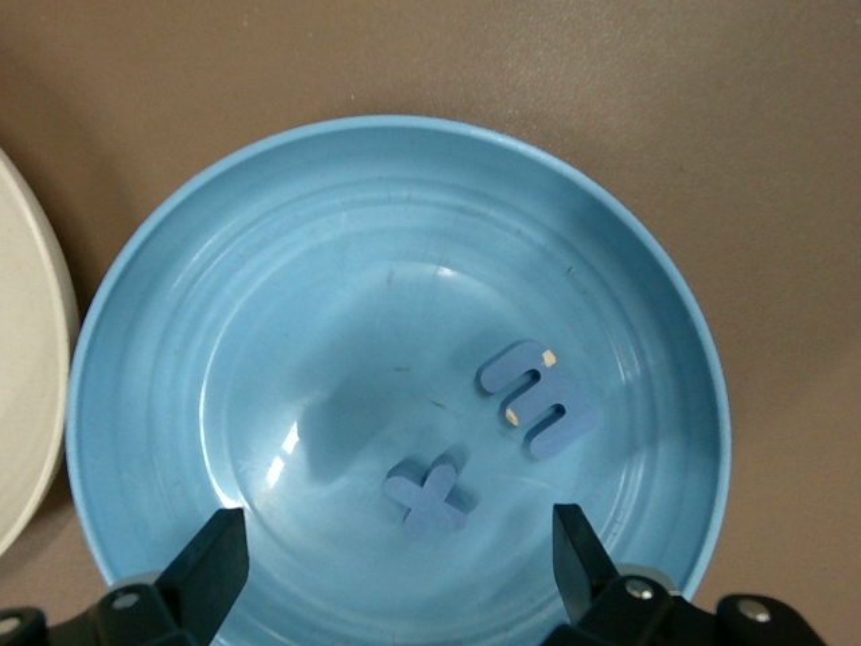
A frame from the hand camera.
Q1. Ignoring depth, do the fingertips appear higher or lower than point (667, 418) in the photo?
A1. lower

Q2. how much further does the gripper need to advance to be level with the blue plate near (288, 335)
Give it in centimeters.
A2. 1.7

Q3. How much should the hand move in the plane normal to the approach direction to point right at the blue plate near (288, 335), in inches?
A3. left: 1.5, then up: 2.2

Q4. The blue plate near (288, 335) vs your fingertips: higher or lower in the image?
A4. higher

